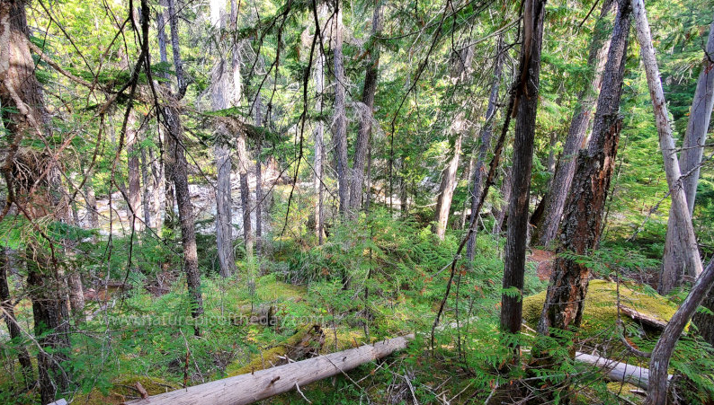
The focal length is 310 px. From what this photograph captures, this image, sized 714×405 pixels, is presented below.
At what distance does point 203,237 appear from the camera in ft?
43.2

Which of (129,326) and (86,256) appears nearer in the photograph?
(86,256)

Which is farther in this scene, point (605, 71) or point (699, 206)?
point (699, 206)

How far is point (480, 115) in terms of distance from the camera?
7.67m

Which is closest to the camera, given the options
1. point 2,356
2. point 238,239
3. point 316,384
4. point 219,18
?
point 2,356

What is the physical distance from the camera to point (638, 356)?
1.69 metres

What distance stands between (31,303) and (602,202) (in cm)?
616

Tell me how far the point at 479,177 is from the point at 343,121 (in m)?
3.51

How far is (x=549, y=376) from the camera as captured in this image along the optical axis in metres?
1.93

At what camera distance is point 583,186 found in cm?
302

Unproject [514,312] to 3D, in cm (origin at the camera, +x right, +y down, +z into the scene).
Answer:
(114, 80, 224)

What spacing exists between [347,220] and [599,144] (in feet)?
12.2

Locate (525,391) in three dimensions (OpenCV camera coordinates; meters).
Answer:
(1.43, 1.61, 2.63)

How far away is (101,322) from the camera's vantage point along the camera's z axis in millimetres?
4197

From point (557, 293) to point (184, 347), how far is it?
14.2 ft

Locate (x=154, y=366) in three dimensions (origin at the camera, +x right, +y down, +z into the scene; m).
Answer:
(-2.93, 2.37, 4.46)

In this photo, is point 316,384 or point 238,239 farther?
point 238,239

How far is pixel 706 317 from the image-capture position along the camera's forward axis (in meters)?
2.75

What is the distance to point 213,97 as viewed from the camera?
997 cm

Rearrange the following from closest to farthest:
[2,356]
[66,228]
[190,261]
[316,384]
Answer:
[2,356], [66,228], [316,384], [190,261]

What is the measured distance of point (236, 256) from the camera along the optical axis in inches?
453

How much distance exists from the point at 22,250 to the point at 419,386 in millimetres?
4349

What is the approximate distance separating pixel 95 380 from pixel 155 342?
115 centimetres
